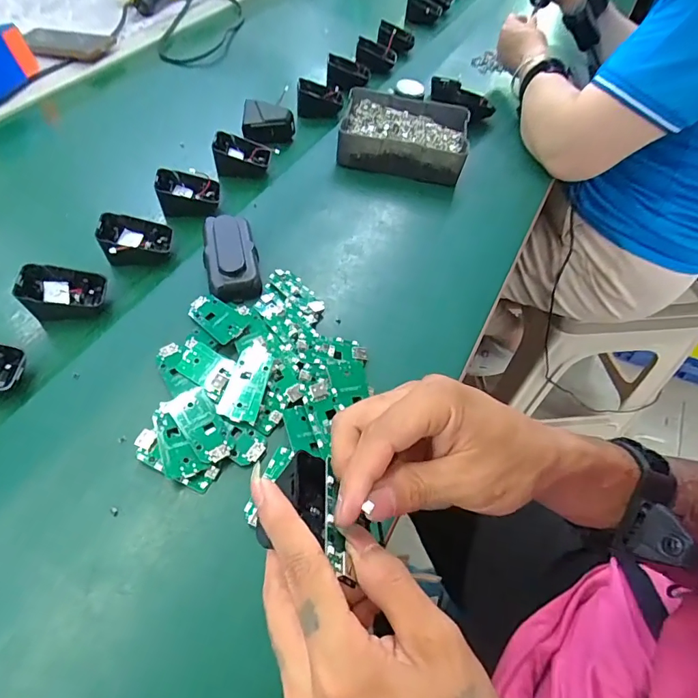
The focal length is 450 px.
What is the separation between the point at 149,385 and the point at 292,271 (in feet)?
0.584

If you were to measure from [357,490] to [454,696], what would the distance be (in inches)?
3.26

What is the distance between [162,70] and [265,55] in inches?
9.00

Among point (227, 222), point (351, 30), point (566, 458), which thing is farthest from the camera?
point (351, 30)

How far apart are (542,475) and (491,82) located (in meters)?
0.754

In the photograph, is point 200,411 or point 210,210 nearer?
point 200,411

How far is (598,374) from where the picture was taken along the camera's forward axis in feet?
4.141

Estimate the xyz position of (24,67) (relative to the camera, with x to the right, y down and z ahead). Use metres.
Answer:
(-0.478, -0.414, 0.642)

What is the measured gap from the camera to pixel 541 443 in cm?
23.8

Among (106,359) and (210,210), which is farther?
(210,210)

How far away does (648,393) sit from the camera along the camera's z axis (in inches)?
38.79

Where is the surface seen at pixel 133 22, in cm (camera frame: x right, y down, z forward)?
(-39.8, -60.2, 81.3)

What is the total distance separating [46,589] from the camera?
279 mm

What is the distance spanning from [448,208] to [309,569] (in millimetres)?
484

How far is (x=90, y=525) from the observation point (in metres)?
0.302

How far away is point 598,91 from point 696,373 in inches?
42.20

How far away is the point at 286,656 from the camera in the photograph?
186 millimetres

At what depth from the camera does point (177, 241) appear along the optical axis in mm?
487

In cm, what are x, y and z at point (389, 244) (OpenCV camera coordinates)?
(4.6, -11.9, 51.3)

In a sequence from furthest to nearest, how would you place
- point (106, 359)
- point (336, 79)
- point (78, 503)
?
point (336, 79)
point (106, 359)
point (78, 503)

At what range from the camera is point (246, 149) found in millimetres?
558

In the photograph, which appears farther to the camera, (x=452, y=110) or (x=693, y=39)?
(x=452, y=110)

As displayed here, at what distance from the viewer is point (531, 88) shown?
2.008ft
